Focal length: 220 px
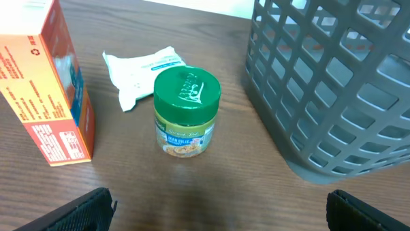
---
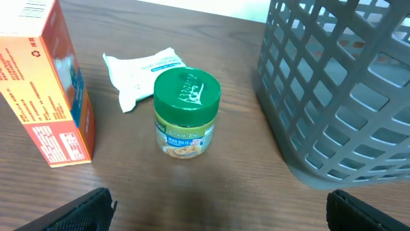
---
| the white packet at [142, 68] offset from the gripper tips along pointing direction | 227 millimeters |
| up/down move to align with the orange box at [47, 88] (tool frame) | 24 millimeters up |
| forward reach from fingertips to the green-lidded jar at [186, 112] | 111 millimeters |
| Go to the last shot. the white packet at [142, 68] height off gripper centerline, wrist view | 8 millimeters up |
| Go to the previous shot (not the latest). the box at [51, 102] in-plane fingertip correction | 130 millimeters to the left / 12 millimeters up |
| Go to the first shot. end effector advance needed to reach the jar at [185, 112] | 112 millimeters |
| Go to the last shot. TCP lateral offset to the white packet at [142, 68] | 103 millimeters to the left |
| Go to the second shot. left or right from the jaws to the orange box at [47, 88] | left |
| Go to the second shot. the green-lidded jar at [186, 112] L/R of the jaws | left |
